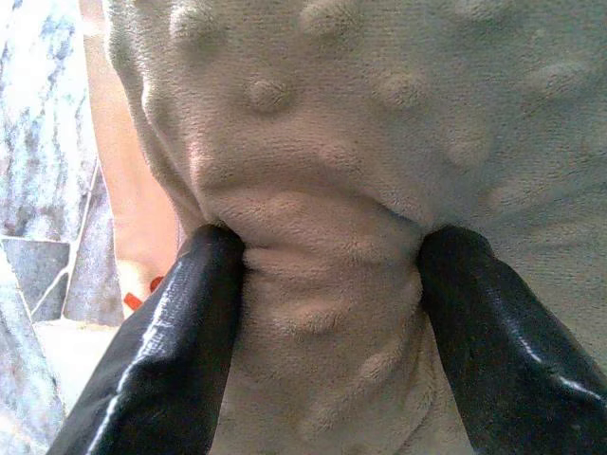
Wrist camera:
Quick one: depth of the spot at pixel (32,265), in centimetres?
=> 52.0
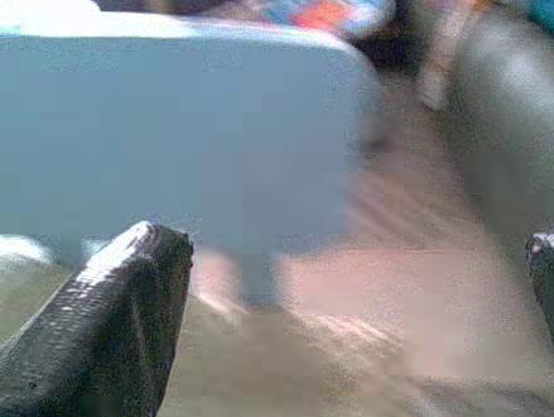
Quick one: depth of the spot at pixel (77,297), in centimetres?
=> 7.2
